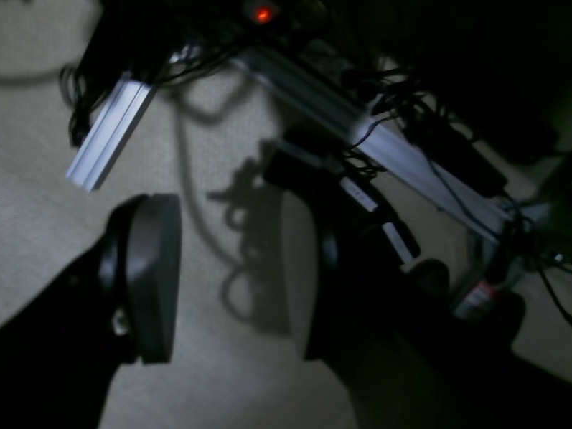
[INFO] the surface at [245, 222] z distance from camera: 0.30 meters
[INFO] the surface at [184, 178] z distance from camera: 0.28 meters
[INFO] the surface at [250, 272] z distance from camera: 0.31 meters
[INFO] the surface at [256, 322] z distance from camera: 0.32 meters
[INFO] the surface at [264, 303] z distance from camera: 0.32 meters
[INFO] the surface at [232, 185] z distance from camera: 0.29 meters
